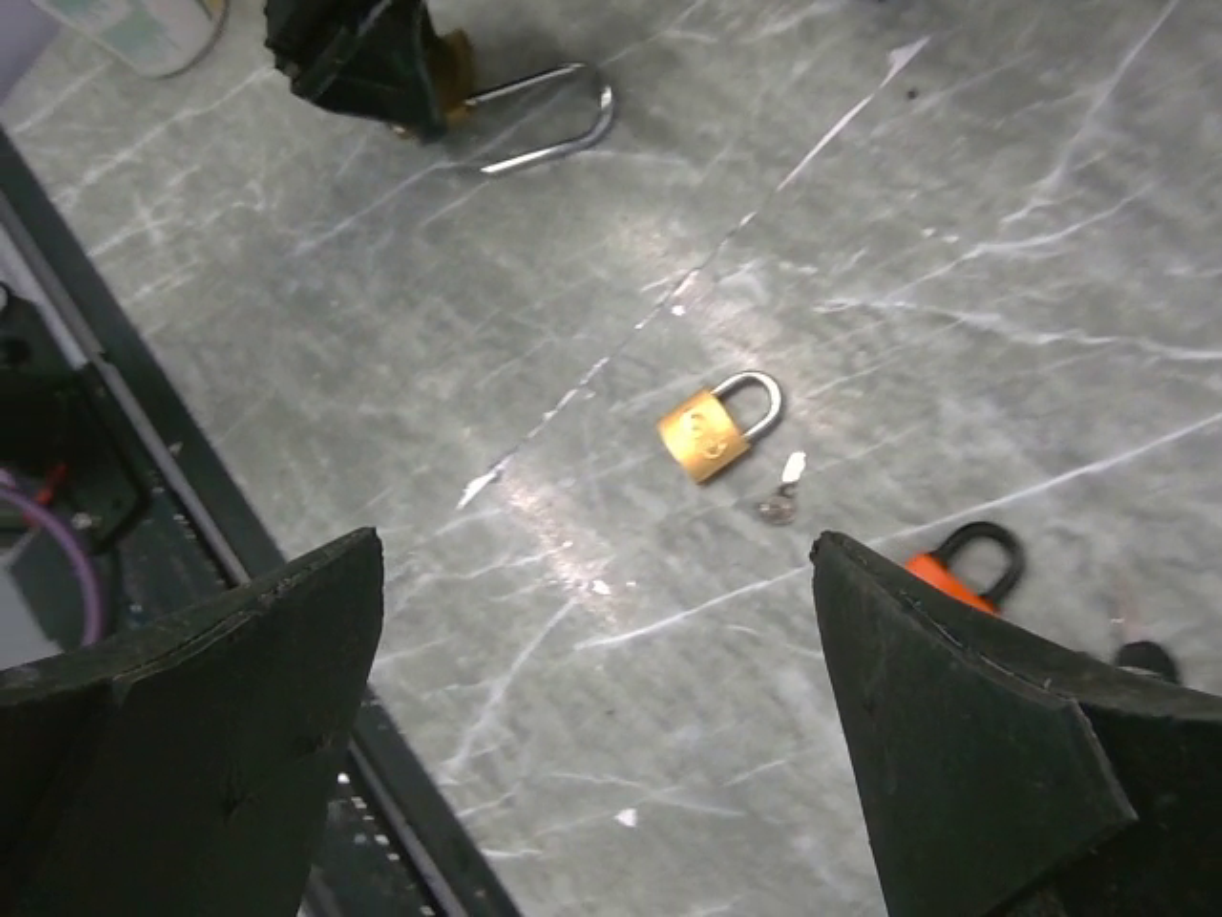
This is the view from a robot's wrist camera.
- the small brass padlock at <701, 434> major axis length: 5.9 cm
